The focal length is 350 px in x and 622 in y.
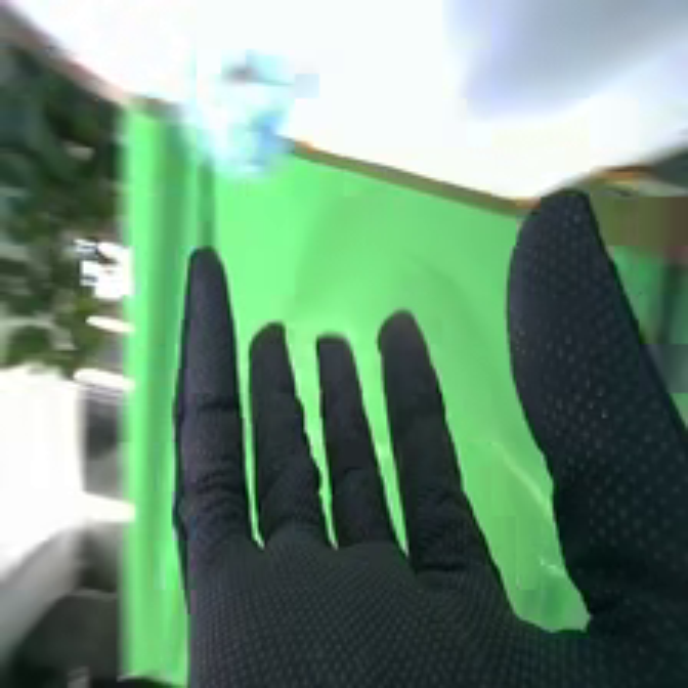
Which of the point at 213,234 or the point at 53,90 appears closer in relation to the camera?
the point at 213,234

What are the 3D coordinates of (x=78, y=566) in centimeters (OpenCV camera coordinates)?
(-252.0, 118.8, 322.0)

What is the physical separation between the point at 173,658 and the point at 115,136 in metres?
2.131

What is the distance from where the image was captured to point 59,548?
3.061 m

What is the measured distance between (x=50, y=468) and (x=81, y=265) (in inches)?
47.36

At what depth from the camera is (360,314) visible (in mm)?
1108

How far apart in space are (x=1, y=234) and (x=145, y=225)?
1909mm

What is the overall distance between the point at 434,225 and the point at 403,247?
0.342 feet

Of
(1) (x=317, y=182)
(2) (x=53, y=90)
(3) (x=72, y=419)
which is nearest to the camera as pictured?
(1) (x=317, y=182)

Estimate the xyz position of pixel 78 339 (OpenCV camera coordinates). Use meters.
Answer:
(-1.955, -0.009, 2.498)

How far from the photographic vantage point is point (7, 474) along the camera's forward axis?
2531mm

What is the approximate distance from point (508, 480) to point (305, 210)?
2.703 feet

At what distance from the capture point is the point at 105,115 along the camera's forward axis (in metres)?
2.384

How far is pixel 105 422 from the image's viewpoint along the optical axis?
3860mm

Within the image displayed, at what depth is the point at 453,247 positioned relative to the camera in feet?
3.612

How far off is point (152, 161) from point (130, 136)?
0.256 ft

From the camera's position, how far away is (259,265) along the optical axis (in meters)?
1.132

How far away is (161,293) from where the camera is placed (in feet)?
3.830

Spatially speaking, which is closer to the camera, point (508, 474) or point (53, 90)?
point (508, 474)

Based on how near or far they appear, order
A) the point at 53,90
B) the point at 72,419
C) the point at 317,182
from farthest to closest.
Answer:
1. the point at 72,419
2. the point at 53,90
3. the point at 317,182

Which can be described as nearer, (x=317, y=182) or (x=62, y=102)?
(x=317, y=182)

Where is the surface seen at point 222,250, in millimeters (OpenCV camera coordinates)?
(-414, -171, 1151)

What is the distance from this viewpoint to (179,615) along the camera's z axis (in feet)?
4.072
